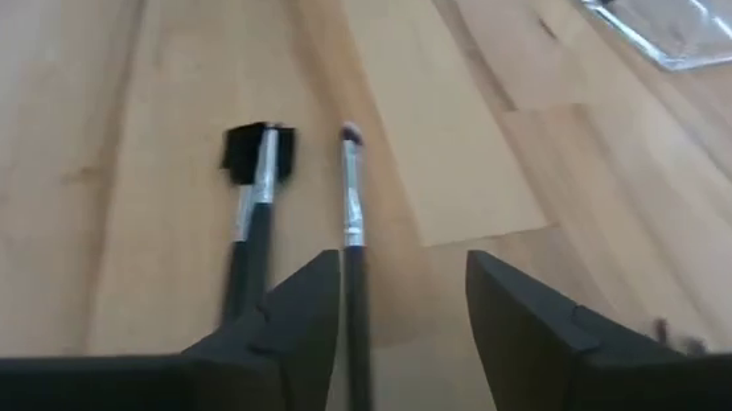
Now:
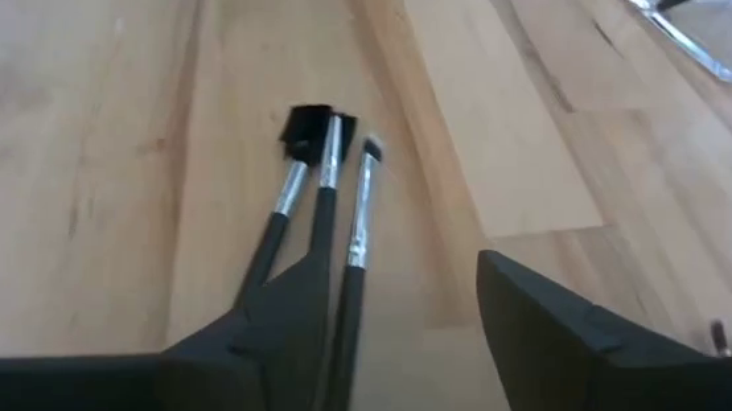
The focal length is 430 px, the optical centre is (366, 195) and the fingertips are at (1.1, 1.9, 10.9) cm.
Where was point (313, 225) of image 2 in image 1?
[248, 244]
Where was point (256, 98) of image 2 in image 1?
[192, 120]
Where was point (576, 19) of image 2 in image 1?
[521, 16]
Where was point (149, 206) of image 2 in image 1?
[73, 240]
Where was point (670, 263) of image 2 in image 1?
[617, 263]
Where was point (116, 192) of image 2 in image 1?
[39, 226]
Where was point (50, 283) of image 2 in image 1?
out of view
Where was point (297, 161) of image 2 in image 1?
[245, 186]
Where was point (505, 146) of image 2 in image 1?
[446, 150]
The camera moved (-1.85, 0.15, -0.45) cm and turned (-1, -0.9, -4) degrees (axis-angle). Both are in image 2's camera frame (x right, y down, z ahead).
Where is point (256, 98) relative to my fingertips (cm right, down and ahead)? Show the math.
In image 1: (192, 120)
Lens distortion: small
Without the rotation = (192, 120) rotated by (1, 0.9, 4) degrees = (205, 101)
Parallax in x = 205 − 256 = -51 px
Pixels from centre = 205 − 366 = -161 px
Depth = (focal length × move right − pixels from centre × move ahead) ÷ parallax = (430 × (-1.85) − (-161) × (-0.45)) ÷ (-51) = (-795.5 − 72.45) ÷ (-51) = -867.95 ÷ (-51) = 17.0 cm
Right of the camera = (x − centre x) × depth ÷ focal length = (256 − 366) × 17.0 ÷ 430 = -4.3 cm
Down from the camera = (y − centre y) × depth ÷ focal length = (98 − 195) × 17.0 ÷ 430 = -3.8 cm
From the fingertips = (right, down, depth) − fingertips = (-4.3, -3.8, 17.0) − (1.1, 1.9, 10.9) = (-5.4, -5.7, 6.1) cm
Between the fingers? no
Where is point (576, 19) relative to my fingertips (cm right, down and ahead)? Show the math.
In image 1: (521, 16)
Lens distortion: small
Without the rotation = (521, 16) rotated by (1, 0.9, 4) degrees = (542, 18)
Parallax in x = 542 − 576 = -34 px
Pixels from centre = 542 − 366 = 176 px
Depth = (focal length × move right − pixels from centre × move ahead) ÷ parallax = (430 × (-1.85) − 176 × (-0.45)) ÷ (-34) = (-795.5 − (-79.2)) ÷ (-34) = -716.3 ÷ (-34) = 21.1 cm
Right of the camera ≈ 10.5 cm
Down from the camera ≈ -8.8 cm
From the fingertips = (right, down, depth) − fingertips = (10.5, -8.8, 21.1) − (1.1, 1.9, 10.9) = (9.4, -10.7, 10.2) cm
Between the fingers? no
